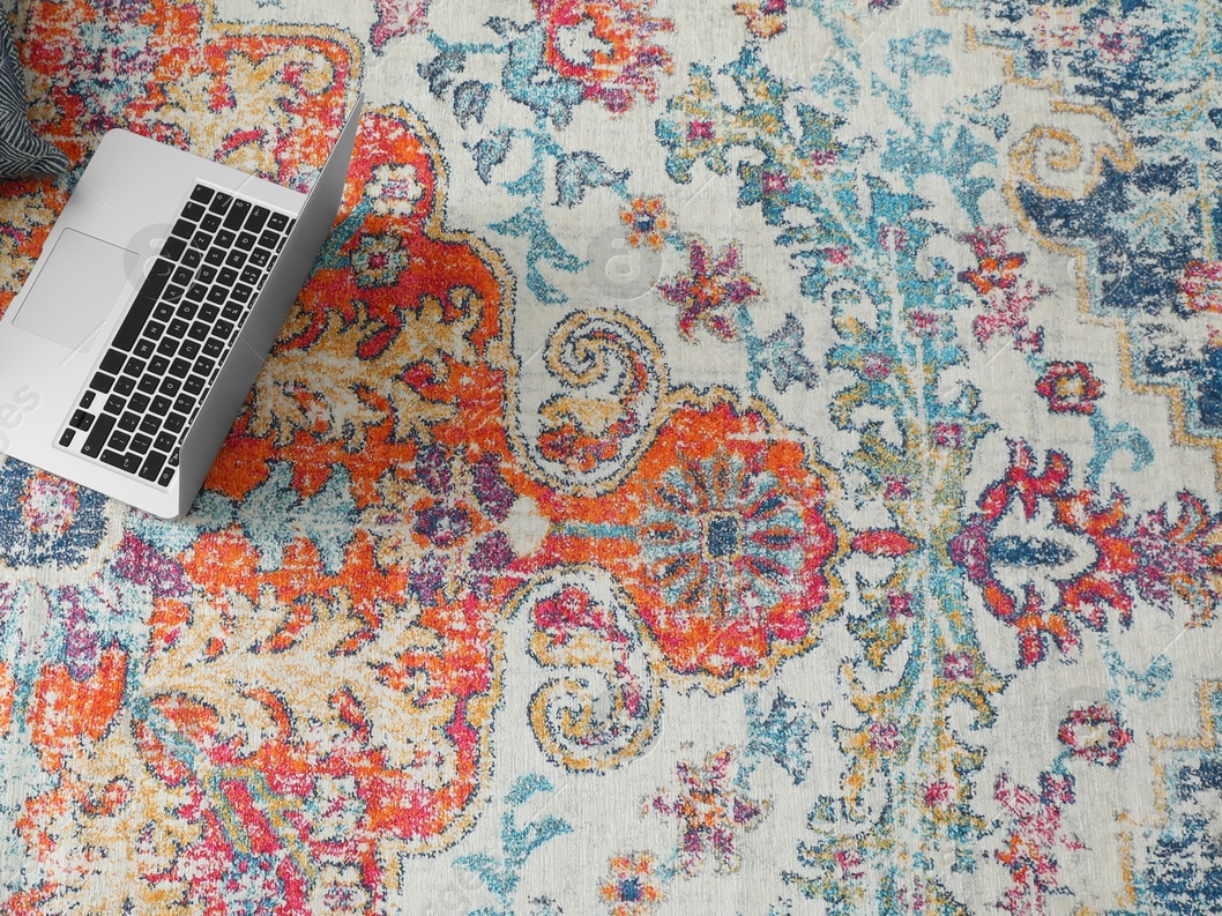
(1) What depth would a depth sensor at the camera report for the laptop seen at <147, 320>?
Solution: 1.38m.
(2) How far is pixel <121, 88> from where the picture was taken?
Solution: 1.48m.
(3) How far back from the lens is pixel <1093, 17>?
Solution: 1.50m.
